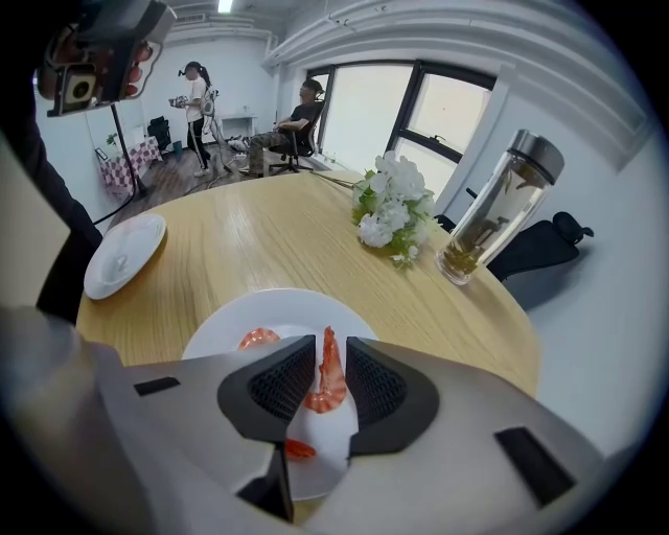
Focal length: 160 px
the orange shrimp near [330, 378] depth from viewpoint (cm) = 9.4
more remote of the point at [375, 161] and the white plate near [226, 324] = point at [375, 161]
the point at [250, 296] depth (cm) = 11.9
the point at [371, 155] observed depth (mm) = 1981
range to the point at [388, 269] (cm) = 18.3
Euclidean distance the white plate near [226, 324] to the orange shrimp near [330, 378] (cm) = 8.7
